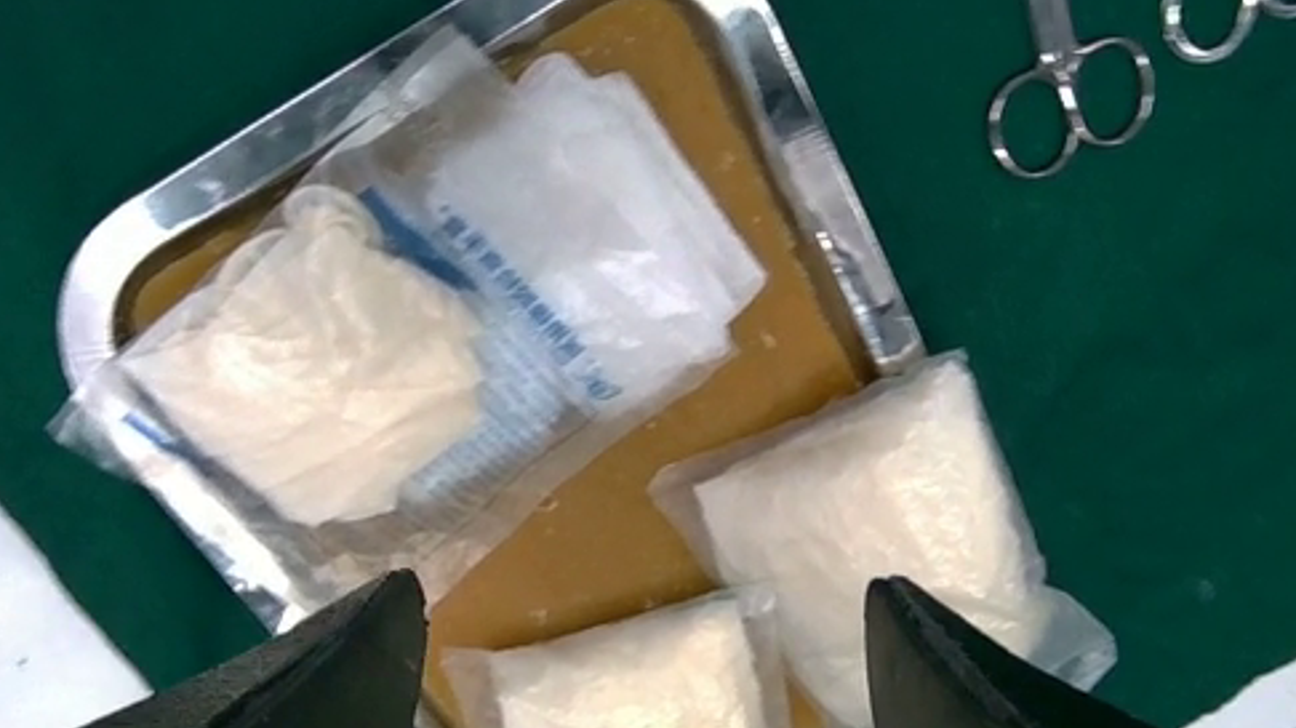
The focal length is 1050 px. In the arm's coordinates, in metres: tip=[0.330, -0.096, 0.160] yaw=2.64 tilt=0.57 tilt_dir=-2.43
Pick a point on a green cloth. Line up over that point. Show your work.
Green cloth: at (1249, 332)
Where the gripper would land: (561, 374)
Error right in the picture ≈ 0.214 m
Error up in the picture ≈ -0.002 m
Picture right, in the arm's axes = (cos(yaw), sin(yaw)) = (cos(2.64), sin(2.64)) = (-0.877, 0.481)
Picture up, in the arm's axes = (-sin(yaw), cos(yaw)) = (-0.481, -0.877)
Move = error right * picture right + error up * picture up = 0.214 * (-0.877, 0.481) + (-0.002) * (-0.481, -0.877) = (-0.187, 0.105) m
Goal = tip + move = (0.330, -0.096) + (-0.187, 0.105) = (0.143, 0.009) m
Distance to move = sqrt((-0.187)^2 + 0.105^2) = 0.214 m
Already lined up (within 0.02 m)? 0.214 >= 0.02, so no
